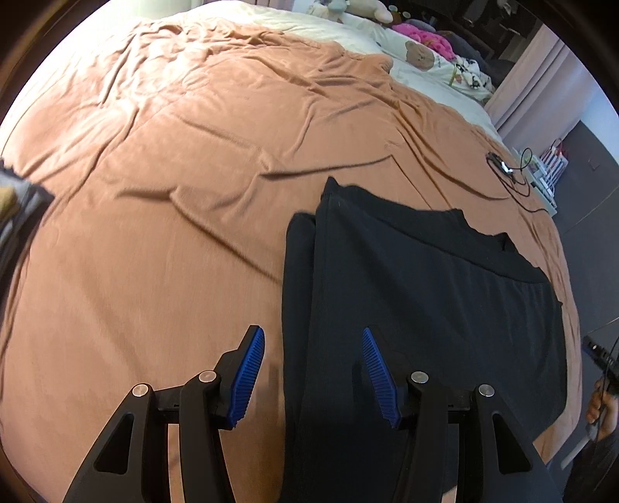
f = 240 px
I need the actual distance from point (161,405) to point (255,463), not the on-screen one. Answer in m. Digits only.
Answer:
0.107
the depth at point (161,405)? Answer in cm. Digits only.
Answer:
6.0
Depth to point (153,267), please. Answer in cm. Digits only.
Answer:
16.3
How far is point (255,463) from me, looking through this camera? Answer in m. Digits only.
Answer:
0.120
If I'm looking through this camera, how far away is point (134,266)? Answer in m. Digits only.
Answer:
0.158
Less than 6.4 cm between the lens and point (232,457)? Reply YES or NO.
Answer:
NO
